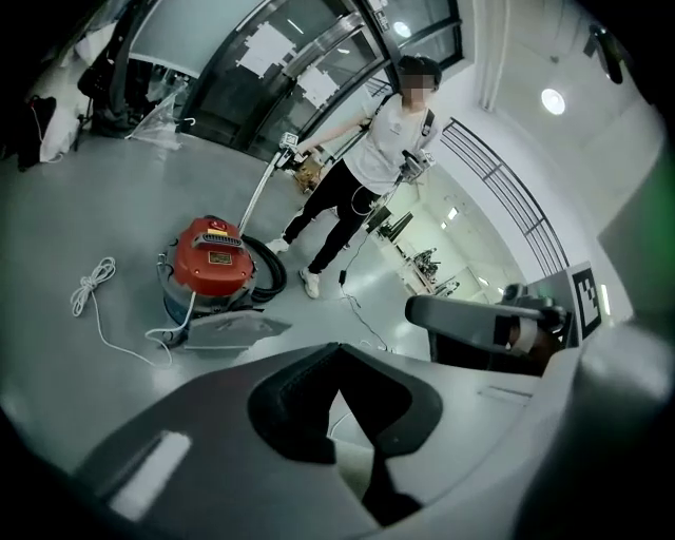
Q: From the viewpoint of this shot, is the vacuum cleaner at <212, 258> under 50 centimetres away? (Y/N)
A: Y
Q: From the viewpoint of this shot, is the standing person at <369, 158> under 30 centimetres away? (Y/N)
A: N
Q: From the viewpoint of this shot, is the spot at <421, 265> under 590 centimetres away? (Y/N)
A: Y
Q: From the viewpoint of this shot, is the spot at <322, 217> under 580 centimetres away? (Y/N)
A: Y
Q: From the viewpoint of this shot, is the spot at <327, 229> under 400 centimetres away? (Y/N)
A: Y
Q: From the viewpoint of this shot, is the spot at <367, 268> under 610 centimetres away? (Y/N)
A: Y
